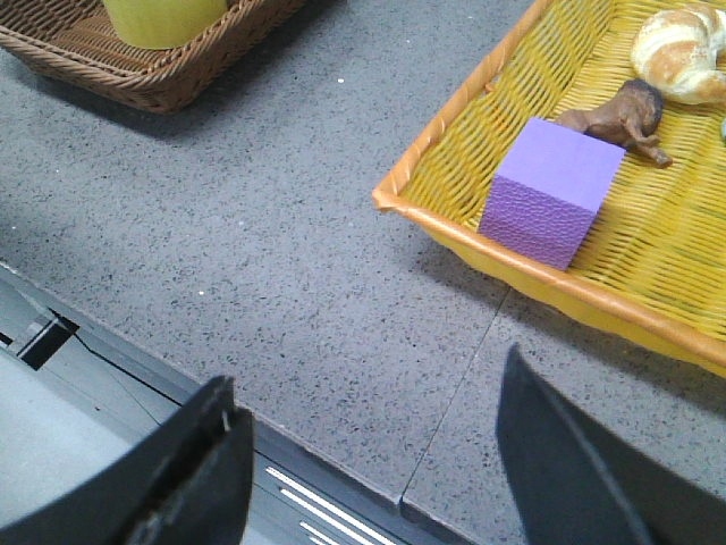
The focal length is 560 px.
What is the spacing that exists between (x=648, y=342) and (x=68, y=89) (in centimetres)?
50.8

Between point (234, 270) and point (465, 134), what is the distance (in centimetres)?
18.2

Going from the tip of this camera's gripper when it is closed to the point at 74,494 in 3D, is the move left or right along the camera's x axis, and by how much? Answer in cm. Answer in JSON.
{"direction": "left", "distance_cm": 4.0}

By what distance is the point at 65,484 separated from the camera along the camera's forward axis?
1.08 meters

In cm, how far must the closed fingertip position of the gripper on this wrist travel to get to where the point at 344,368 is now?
22.1

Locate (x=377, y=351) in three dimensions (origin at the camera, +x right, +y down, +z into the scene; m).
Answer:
(0.011, 0.056, 0.341)

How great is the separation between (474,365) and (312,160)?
0.683ft

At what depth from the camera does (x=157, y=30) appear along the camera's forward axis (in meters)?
0.50

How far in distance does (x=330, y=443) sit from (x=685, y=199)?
0.956 feet

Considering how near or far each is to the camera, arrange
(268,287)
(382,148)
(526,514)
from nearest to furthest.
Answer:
(526,514)
(268,287)
(382,148)

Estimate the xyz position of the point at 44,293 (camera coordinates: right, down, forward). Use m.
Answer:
(-0.215, 0.023, 0.385)

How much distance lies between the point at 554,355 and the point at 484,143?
153 millimetres

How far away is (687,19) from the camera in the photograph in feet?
1.37

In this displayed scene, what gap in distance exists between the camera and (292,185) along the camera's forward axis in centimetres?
42.7

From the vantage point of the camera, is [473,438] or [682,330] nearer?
[682,330]

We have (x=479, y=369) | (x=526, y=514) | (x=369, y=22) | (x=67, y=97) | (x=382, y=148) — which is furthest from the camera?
(x=369, y=22)

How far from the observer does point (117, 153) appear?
45.7 centimetres

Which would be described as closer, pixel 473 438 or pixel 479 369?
pixel 473 438

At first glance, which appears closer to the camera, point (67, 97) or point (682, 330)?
point (682, 330)

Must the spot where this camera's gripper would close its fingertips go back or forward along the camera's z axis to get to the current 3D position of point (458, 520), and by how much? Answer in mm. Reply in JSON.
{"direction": "forward", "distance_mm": 167}

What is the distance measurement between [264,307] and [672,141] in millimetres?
325

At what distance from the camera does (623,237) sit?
0.37 meters

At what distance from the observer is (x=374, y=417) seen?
12.46 inches

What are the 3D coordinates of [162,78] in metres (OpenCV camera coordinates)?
(-0.144, -0.132, 0.412)

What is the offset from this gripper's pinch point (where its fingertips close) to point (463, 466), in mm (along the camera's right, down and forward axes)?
(52, 78, 182)

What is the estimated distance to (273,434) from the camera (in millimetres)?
319

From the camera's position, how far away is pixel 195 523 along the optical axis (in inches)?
3.39
